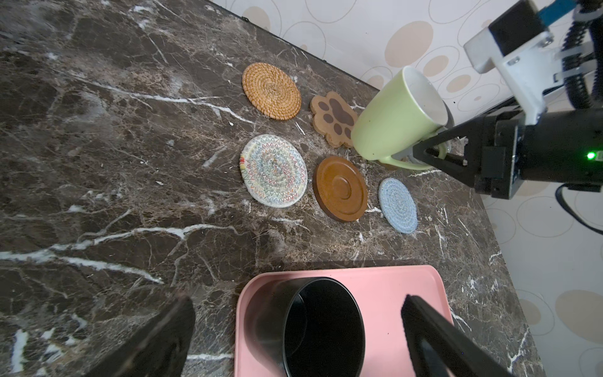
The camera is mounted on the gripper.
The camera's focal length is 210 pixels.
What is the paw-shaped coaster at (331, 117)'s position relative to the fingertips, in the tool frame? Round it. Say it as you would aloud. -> seven centimetres to the right, two centimetres up, thirty-six centimetres forward
